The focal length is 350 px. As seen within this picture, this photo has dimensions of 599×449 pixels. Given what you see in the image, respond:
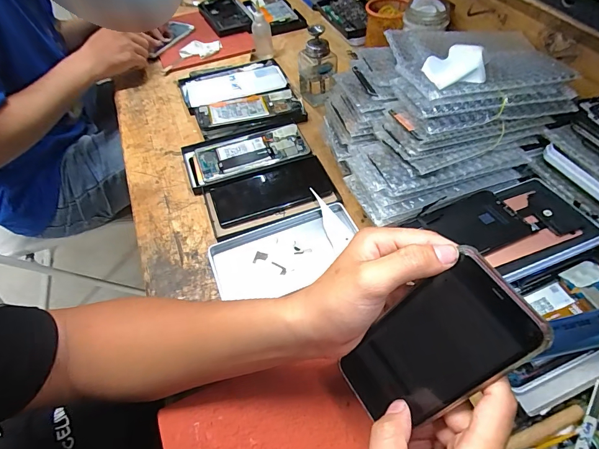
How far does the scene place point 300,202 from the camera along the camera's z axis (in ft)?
1.588

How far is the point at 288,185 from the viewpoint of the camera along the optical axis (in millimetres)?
496

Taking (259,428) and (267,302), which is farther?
(259,428)

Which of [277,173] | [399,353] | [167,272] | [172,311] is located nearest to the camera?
[399,353]

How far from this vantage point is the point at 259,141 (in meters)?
0.543

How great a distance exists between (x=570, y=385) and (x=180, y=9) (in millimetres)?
1026

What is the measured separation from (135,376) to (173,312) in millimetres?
57

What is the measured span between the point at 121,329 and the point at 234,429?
0.438 feet

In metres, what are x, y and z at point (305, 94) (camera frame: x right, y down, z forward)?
(0.011, -0.238, 0.648)

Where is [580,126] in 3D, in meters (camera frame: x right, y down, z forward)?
(0.308, -0.107, 0.375)

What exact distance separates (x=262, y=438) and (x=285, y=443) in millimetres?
21

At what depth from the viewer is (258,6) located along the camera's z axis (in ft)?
2.700

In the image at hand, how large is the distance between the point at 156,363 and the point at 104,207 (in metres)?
0.567

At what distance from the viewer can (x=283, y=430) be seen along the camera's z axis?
0.319m

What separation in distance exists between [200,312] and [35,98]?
0.517 metres

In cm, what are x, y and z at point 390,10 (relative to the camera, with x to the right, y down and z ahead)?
(17.2, -40.5, 66.2)

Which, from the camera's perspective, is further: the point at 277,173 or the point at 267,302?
the point at 277,173

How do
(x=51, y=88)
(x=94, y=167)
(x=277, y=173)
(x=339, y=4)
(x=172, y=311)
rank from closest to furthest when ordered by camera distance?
(x=172, y=311)
(x=277, y=173)
(x=51, y=88)
(x=94, y=167)
(x=339, y=4)

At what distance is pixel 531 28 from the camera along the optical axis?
1.482ft

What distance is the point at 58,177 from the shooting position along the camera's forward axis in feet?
2.277

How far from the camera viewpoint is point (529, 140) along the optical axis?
39.7cm

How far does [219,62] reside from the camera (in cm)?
72.7

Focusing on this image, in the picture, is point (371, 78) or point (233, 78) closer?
point (371, 78)
